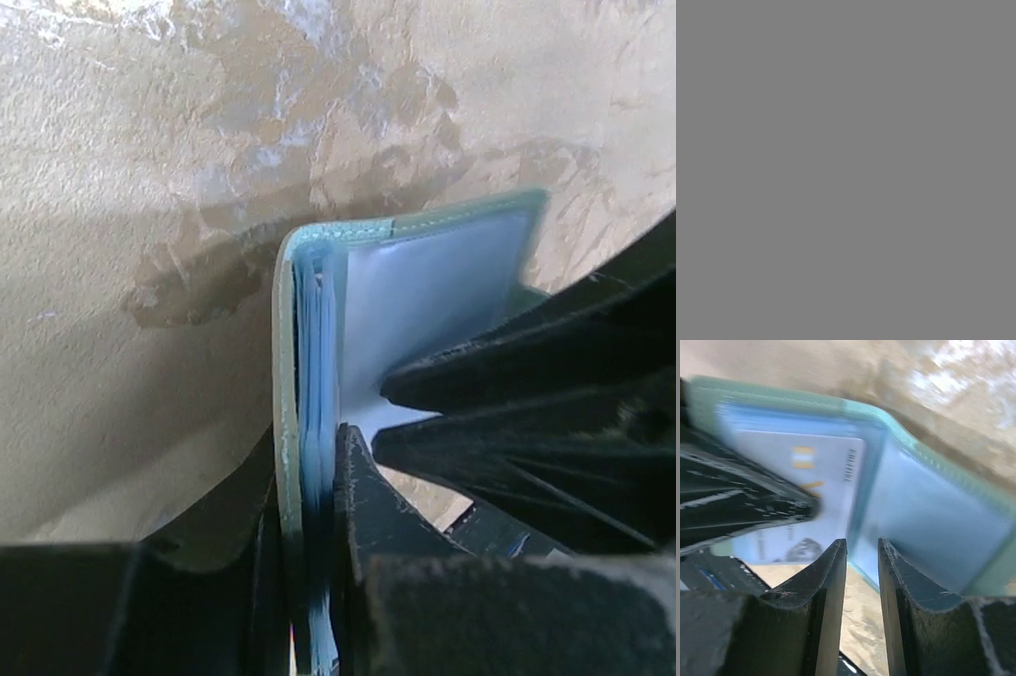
Figure out whether the silvery-grey printed credit card at [809, 487] lies left or right of the hand. Tell me briefly.
Answer:
The silvery-grey printed credit card at [809, 487]? left.
Estimate the distance between the fingertips and the holder at [942, 521]. Measure in mm. Tell me briefly.
Answer:
I'd put it at 46 mm.
What is the forward (approach-axis) distance from the jaw tips to the silvery-grey printed credit card at [809, 487] in mm? Tell me briefly.
Answer:
Close to 11 mm.
